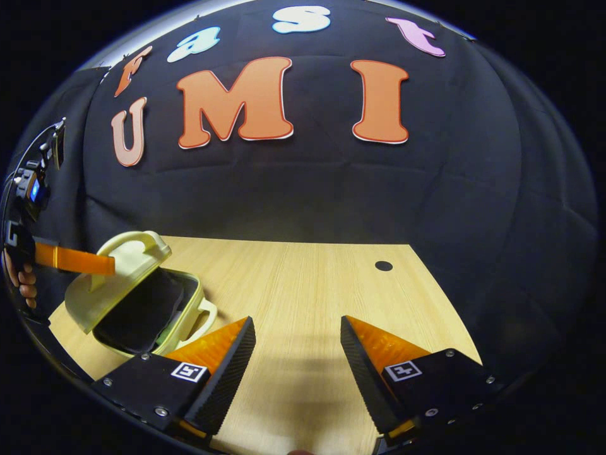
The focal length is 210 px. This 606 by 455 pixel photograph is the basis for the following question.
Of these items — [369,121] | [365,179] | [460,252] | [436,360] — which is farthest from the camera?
[460,252]

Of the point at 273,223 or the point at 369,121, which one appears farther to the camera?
the point at 273,223

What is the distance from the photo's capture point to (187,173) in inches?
22.81

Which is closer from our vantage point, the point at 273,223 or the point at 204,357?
the point at 204,357

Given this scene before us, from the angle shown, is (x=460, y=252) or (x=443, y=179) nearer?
(x=443, y=179)

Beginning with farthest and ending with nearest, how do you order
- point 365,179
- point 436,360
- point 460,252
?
point 460,252 > point 365,179 > point 436,360

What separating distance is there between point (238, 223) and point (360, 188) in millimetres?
407

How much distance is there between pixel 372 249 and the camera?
2.211ft

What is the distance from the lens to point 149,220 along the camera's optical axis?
2.307 ft

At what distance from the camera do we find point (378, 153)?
1.657 ft

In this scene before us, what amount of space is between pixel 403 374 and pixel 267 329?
0.36 meters

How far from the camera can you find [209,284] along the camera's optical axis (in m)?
0.49

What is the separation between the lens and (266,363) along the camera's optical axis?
281 mm

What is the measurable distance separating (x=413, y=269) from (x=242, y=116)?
68.9 centimetres

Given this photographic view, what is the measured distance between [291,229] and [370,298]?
34.6cm

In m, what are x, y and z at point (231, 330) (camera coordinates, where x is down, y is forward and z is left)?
(0.077, 0.117, 0.047)

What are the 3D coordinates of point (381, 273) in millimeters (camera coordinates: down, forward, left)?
(142, 542, -222)

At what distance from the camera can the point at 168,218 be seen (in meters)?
0.69

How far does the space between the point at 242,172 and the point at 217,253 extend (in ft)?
1.02

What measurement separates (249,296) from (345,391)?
0.33m

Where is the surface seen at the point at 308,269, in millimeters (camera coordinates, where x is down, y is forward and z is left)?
(130, 567, -16)

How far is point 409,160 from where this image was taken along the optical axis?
1.651 ft

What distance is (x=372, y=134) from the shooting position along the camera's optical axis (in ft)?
1.57
